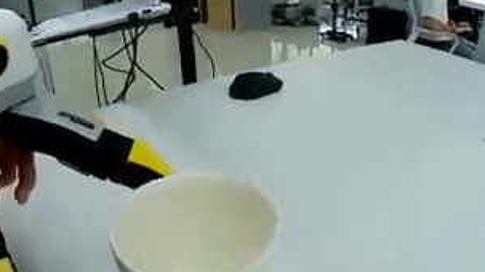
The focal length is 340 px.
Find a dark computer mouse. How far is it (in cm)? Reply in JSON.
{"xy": [252, 85], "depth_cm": 57.6}
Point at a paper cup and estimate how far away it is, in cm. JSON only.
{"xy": [191, 237], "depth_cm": 16.7}
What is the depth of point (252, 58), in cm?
377.9
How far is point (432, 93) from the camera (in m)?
0.55
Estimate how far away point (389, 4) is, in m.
3.75
